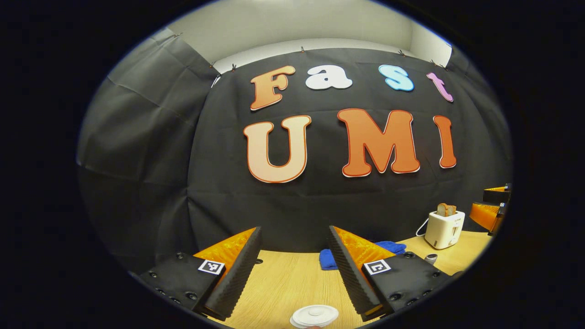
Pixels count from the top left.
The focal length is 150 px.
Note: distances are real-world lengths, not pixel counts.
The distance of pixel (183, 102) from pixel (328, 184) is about 87.9 centimeters.
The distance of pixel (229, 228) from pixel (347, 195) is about 59.4 centimeters.
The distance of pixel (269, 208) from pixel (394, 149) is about 59.7 centimeters.
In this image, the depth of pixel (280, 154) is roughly 63.2 centimeters.
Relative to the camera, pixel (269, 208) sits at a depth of 62.3 centimeters.
